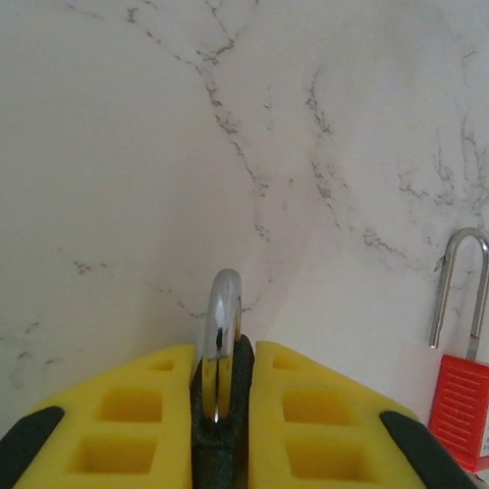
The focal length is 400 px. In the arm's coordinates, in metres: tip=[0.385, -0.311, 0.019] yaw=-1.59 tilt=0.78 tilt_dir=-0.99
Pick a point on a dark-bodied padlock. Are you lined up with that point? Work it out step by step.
Dark-bodied padlock: pixel (218, 438)
Spot straight below the gripper: (205, 359)
Offset right in the picture ~ -0.018 m, ignoring height (the point only appears right of the landing spot because of the viewpoint)
Offset up in the picture ~ -0.001 m
Picture right, in the arm's axes = (cos(yaw), sin(yaw)) = (cos(-1.59), sin(-1.59)) = (-0.019, -1.000)
Picture up, in the arm's axes = (-sin(yaw), cos(yaw)) = (1.000, -0.019)
Move = offset right * picture right + offset up * picture up = -0.018 * (-0.019, -1.000) + (-0.001) * (1.000, -0.019) = (-0.001, 0.018) m
New position = tip + move = (0.385, -0.311) + (-0.001, 0.018) = (0.384, -0.293) m
Length of the move = sqrt((-0.001)**2 + 0.018**2) = 0.018 m
Lined up (within 0.02 m)? 0.018 < 0.02, so yes
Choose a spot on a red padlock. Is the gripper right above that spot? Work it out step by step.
Red padlock: pixel (471, 408)
Spot straight below the gripper: (205, 359)
Offset right in the picture ~ 0.131 m
Offset up in the picture ~ -0.050 m
Picture right, in the arm's axes = (cos(yaw), sin(yaw)) = (cos(-1.59), sin(-1.59)) = (-0.019, -1.000)
Picture up, in the arm's axes = (-sin(yaw), cos(yaw)) = (1.000, -0.019)
Move = offset right * picture right + offset up * picture up = 0.131 * (-0.019, -1.000) + (-0.050) * (1.000, -0.019) = (-0.052, -0.130) m
New position = tip + move = (0.385, -0.311) + (-0.052, -0.130) = (0.333, -0.441) m
Length of the move = sqrt((-0.052)**2 + (-0.130)**2) = 0.140 m
Lined up (within 0.02 m)? 0.140 >= 0.02, so no
